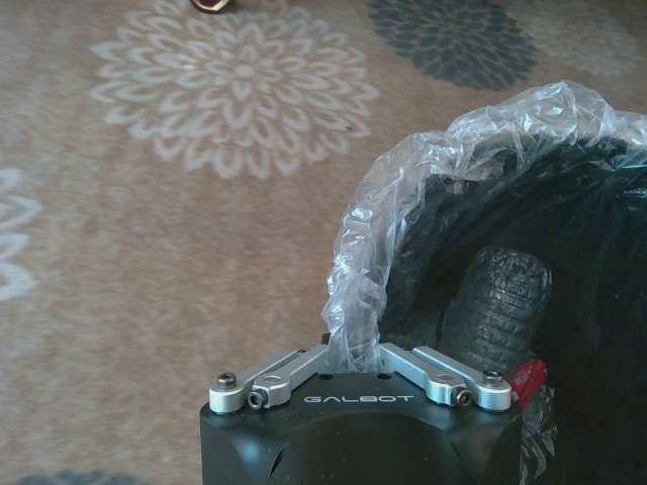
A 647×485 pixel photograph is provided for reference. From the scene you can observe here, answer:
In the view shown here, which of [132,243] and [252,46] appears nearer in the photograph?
[132,243]

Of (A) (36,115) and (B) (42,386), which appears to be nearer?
(B) (42,386)

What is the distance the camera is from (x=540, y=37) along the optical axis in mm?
902

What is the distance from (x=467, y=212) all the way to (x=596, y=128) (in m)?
0.069

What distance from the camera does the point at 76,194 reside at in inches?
19.68

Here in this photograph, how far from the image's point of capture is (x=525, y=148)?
184 millimetres

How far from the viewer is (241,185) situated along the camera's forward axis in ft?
1.820

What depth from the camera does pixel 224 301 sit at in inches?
18.63

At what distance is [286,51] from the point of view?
708 mm

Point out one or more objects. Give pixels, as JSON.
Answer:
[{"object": "clear liner", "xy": [405, 201]}, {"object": "ribbed bottle", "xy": [500, 293]}, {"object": "red cap", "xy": [528, 380]}]

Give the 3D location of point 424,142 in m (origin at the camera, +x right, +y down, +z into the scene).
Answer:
(0.046, -0.049, 0.186)

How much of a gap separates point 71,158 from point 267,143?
0.864 feet

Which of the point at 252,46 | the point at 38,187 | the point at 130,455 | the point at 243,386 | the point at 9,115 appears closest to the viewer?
the point at 243,386

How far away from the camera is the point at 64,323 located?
16.78 inches

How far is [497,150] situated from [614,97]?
2.950ft

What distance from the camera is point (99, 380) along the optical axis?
1.338 ft

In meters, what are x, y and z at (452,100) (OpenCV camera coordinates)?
(0.236, -0.274, 0.734)

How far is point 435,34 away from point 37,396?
897 mm
